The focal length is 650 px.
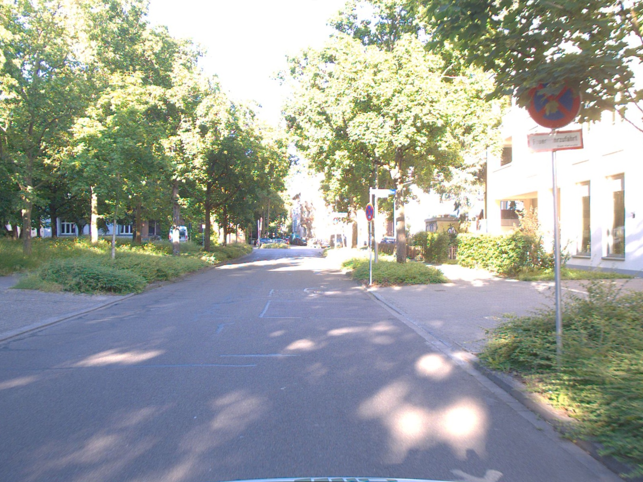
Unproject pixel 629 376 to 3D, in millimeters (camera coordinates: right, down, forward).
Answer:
(2566, 1082, 5460)

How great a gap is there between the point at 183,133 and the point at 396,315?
74.8ft

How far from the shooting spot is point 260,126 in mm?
44143

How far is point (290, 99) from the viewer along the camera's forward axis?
2185 centimetres

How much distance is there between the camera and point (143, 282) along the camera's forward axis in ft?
65.8

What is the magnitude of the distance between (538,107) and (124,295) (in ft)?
46.2

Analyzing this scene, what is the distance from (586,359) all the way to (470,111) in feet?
54.5

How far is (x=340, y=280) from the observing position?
25470mm

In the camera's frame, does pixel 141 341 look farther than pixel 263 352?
Yes

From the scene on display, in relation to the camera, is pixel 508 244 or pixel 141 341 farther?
pixel 508 244

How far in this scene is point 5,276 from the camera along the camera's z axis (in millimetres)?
21512

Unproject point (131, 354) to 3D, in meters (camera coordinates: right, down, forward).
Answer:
(-2.61, 1.48, 8.86)

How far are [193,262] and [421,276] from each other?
43.5 feet

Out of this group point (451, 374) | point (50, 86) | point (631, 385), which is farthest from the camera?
point (50, 86)

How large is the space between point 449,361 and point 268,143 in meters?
34.9

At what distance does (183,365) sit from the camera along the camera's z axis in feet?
25.8

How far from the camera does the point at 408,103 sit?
19483 millimetres

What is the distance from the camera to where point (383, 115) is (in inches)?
839

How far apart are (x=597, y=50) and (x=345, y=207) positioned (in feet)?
167

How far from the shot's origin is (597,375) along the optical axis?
567 centimetres

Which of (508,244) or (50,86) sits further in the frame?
(50,86)

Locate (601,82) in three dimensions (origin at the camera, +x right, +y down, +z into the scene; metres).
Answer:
(2.73, -1.47, 6.37)

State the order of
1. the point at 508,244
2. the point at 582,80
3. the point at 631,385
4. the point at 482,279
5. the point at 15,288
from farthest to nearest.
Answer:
the point at 508,244, the point at 482,279, the point at 15,288, the point at 582,80, the point at 631,385
